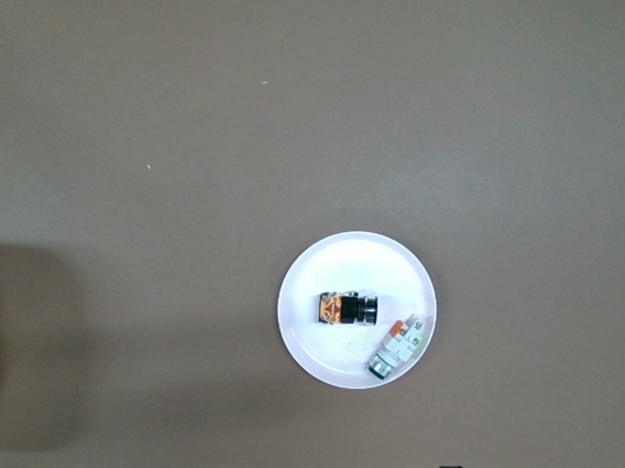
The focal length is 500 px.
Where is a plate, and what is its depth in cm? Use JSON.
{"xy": [366, 263], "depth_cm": 58.0}
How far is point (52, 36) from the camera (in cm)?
56.6
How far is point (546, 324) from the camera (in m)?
0.588
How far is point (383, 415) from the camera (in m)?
0.603
